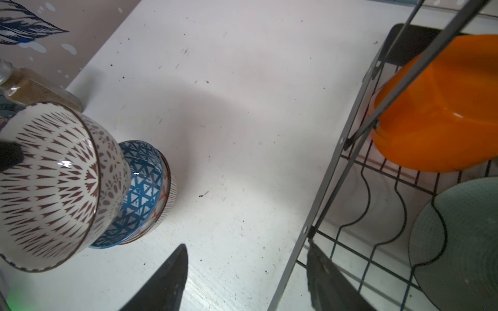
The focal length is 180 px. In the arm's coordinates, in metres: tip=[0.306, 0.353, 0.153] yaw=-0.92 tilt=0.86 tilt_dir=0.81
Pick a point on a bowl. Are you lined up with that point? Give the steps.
Bowl: at (63, 191)
Where the gripper would land if lowered straight down: (266, 237)
Error right in the picture ~ -0.188 m
Error up in the picture ~ 0.042 m
Picture right, in the arm's axes = (cos(yaw), sin(yaw)) = (cos(-0.92), sin(-0.92)) = (0.606, -0.796)
Picture up, in the arm's axes = (-sin(yaw), cos(yaw)) = (0.796, 0.606)
Move = error right * picture right + error up * picture up = -0.188 * (0.606, -0.796) + 0.042 * (0.796, 0.606) = (-0.080, 0.175) m
Goal = tip + move = (0.306, 0.353) + (-0.080, 0.175) = (0.226, 0.528) m
Length of the move = sqrt((-0.080)**2 + 0.175**2) = 0.192 m
Lined up (within 0.02 m)? 0.192 >= 0.02, so no
